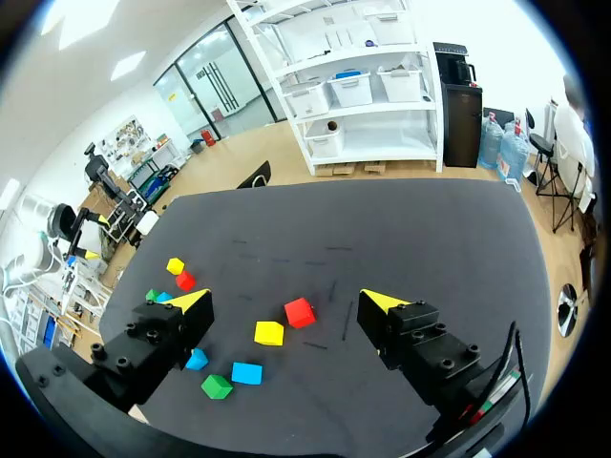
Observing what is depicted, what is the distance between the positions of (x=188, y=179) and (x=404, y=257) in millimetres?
3892

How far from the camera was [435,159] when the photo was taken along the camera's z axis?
4.041 feet

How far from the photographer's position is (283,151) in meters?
2.557

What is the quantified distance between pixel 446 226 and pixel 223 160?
11.306ft

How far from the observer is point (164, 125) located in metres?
4.031

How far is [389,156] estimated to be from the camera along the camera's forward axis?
1.385 m

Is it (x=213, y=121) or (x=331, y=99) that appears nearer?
(x=331, y=99)

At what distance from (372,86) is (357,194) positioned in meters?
1.530

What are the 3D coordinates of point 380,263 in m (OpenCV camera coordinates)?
(0.133, 0.063, 0.281)

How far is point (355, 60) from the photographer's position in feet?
3.985

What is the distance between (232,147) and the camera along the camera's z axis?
3569 millimetres

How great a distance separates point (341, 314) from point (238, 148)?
3.596 m

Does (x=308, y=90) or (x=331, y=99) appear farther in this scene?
(x=331, y=99)

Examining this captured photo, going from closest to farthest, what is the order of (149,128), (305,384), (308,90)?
1. (305,384)
2. (308,90)
3. (149,128)

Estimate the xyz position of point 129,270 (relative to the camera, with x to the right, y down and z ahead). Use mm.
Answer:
(-617, 184, 564)

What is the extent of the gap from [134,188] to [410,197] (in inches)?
187.66

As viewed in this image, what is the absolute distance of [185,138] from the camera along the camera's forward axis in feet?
15.153

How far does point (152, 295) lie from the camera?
380 mm

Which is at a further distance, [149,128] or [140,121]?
[149,128]

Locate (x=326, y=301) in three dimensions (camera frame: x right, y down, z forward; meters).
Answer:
(0.049, 0.116, 0.274)

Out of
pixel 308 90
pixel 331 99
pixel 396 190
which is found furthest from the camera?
pixel 331 99

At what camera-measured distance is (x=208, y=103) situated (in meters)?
3.689

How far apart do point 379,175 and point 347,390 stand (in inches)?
62.52
